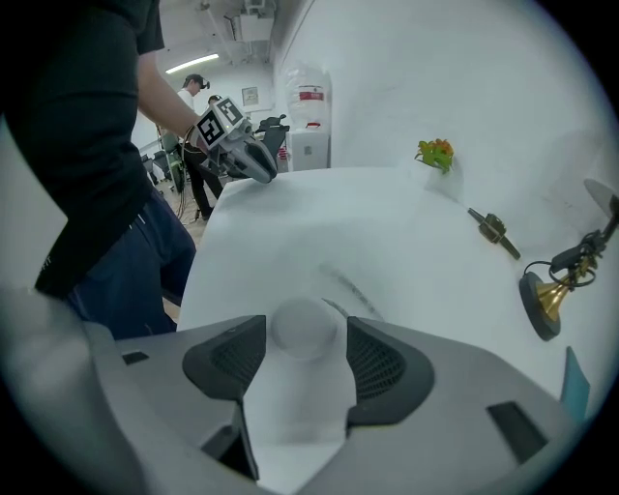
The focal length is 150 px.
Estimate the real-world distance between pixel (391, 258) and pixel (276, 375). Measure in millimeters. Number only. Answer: 179
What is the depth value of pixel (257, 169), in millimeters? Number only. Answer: 283
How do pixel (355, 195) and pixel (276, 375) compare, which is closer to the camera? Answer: pixel (276, 375)
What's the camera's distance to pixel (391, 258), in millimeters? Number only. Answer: 176
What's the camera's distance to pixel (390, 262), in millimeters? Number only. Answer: 172
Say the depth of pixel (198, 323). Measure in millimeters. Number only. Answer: 119
